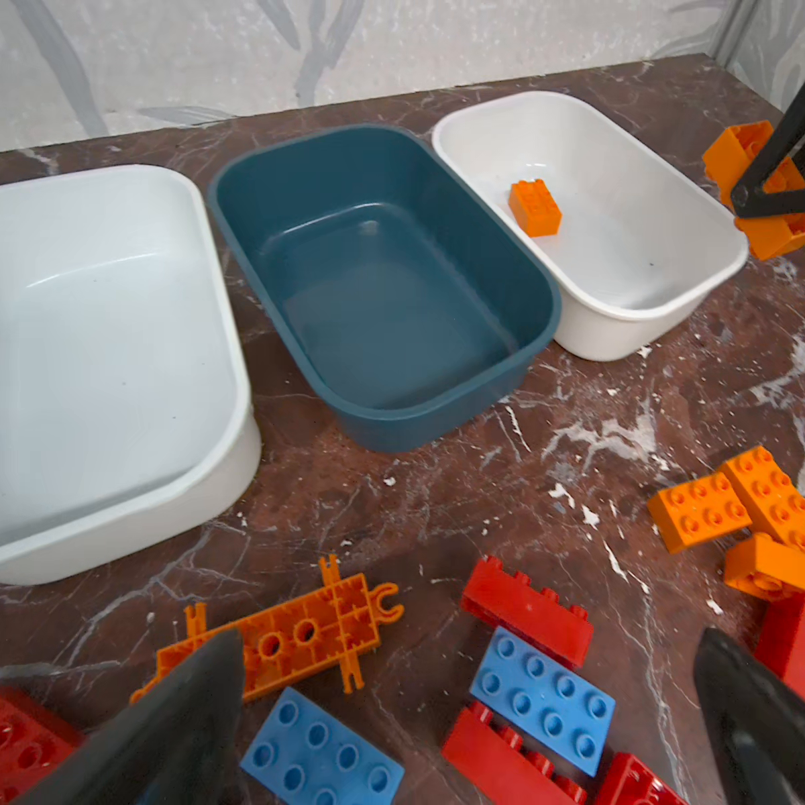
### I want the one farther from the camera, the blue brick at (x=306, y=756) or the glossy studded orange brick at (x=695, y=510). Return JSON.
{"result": "glossy studded orange brick"}

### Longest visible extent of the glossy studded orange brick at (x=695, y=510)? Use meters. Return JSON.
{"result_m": 0.053}

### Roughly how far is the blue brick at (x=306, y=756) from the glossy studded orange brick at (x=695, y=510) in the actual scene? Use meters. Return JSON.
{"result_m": 0.235}

